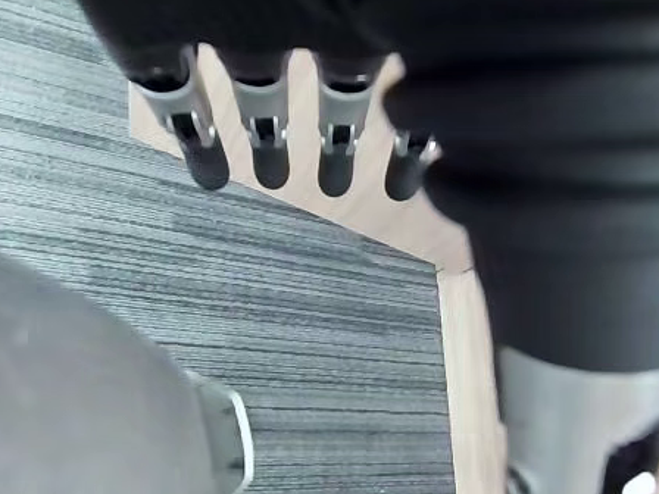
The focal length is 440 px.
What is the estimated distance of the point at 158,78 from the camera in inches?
3.89

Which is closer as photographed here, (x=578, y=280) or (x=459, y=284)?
(x=578, y=280)

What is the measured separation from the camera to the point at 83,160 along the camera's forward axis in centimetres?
48.9

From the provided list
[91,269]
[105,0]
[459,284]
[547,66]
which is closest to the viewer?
[547,66]

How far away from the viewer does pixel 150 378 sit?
0.313 feet

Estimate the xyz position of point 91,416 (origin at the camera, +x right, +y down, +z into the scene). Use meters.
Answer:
(-0.042, 0.030, 0.077)

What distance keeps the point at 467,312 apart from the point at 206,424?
19.11 inches

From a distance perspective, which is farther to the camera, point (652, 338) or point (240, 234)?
point (240, 234)

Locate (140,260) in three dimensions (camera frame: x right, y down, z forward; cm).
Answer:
(-19.9, 1.5, 46.9)

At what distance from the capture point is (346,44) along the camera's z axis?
0.210ft

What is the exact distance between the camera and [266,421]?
456 millimetres

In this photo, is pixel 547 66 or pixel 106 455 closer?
pixel 547 66

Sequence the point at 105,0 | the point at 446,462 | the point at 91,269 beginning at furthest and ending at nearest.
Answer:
1. the point at 446,462
2. the point at 91,269
3. the point at 105,0

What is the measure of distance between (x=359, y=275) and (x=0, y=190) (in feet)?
1.285

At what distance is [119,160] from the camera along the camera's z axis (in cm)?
50.4

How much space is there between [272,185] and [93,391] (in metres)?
0.110

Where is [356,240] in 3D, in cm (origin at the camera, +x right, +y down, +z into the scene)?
(3.5, -0.8, 58.3)

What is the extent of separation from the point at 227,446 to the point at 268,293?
15.13 inches

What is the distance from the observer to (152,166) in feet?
1.693

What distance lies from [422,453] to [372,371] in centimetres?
11.2

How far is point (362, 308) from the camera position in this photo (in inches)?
21.67

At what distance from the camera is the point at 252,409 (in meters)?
0.455

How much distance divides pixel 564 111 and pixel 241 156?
430 mm
